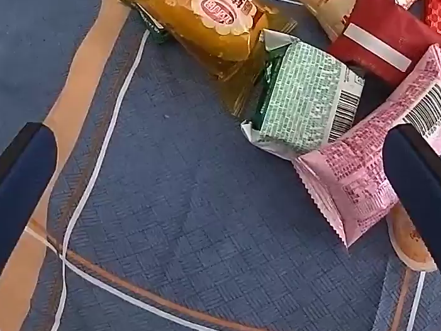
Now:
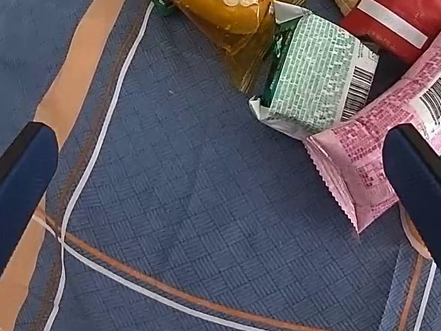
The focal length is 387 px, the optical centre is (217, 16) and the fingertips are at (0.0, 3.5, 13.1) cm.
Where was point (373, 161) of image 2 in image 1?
[358, 179]
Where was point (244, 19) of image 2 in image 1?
[235, 46]
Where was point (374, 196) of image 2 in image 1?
[361, 211]
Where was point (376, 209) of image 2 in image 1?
[363, 224]
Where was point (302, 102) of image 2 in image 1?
[291, 125]
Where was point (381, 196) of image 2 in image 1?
[368, 211]
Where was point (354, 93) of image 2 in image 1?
[340, 115]
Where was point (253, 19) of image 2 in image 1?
[244, 47]
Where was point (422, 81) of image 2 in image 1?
[405, 103]
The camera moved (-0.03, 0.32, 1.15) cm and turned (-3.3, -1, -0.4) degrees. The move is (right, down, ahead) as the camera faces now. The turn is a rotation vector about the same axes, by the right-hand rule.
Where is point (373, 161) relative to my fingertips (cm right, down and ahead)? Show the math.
In image 1: (358, 179)
Lens distortion: large, but it mostly cancels out here
With the camera's turn undone = (358, 179) rotated by (3.3, 1, 0.4) degrees = (361, 155)
Parallax in x = 361 - 373 = -12 px
Pixels from centre = 361 - 217 = 144 px
Depth = (focal length * move right - pixels from centre * move ahead) / parallax = (387 * (-0.03) - 144 * 1.15) / (-12) = (-11.61 - 165.6) / (-12) = -177.21 / (-12) = 14.8 cm
Right of the camera: about 6.7 cm
Down from the camera: about 6.2 cm
Offset = (right, down, depth) - fingertips = (6.7, 6.2, 14.8) - (0.0, 3.5, 13.1) = (6.7, 2.7, 1.7) cm
Between the fingers? no
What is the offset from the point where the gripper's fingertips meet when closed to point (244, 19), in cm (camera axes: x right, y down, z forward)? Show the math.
In image 1: (235, 46)
Lens distortion: small
With the camera's turn undone = (235, 46) rotated by (3.3, 1, 0.4) degrees = (242, 24)
Parallax in y = 24 - 19 = 5 px, too small to triangulate
Depth: about 20.3 cm
Right of the camera = (x - centre x) * depth / focal length = (244 - 217) * 20.3 / 387 = 1.4 cm
Down from the camera = (y - centre y) * depth / focal length = (19 - 16) * 20.3 / 387 = 0.2 cm
Offset = (right, down, depth) - fingertips = (1.4, 0.2, 20.3) - (0.0, 3.5, 13.1) = (1.4, -3.3, 7.2) cm
Between the fingers? no
